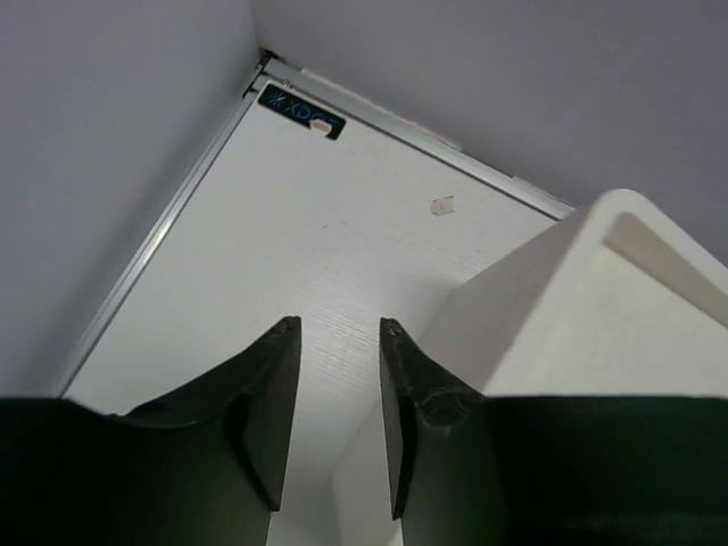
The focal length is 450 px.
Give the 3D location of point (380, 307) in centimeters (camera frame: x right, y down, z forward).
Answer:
(2.8, 3.4, 50.6)

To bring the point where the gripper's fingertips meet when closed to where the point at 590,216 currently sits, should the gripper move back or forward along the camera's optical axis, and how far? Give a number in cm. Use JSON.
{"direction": "forward", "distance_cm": 10.0}

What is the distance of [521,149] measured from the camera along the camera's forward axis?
0.524 metres

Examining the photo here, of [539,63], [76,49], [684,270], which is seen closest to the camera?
[684,270]

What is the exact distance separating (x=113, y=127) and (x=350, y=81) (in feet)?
0.942

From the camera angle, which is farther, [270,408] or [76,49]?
[76,49]

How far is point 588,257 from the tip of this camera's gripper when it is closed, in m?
0.163

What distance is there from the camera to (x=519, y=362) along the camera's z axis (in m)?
0.226

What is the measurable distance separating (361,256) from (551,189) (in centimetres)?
25.7

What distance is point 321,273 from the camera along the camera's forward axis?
50.8 centimetres

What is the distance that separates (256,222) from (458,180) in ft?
0.827

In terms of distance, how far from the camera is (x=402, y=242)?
1.726 ft

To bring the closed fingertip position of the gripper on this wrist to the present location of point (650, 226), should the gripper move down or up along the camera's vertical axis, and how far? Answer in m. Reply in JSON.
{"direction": "up", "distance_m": 0.046}

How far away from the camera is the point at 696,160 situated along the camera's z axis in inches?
16.68

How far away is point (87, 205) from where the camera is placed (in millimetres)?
420

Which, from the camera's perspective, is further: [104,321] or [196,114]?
[196,114]

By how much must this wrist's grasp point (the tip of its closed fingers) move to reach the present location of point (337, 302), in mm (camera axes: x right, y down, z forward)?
(-15, 11, 353)

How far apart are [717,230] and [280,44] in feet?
1.826

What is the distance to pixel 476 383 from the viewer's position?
0.793 ft

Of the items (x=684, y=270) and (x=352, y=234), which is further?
(x=352, y=234)

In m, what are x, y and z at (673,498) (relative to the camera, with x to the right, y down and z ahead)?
(0.021, 0.015, 0.030)

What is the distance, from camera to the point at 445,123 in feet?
1.797

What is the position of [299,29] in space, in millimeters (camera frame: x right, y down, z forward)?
(-65, -290, 517)

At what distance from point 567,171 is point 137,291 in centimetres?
50.9

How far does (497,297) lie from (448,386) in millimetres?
246

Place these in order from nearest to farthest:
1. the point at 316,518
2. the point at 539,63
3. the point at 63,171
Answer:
the point at 63,171 → the point at 539,63 → the point at 316,518

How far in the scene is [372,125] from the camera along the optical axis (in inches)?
22.38
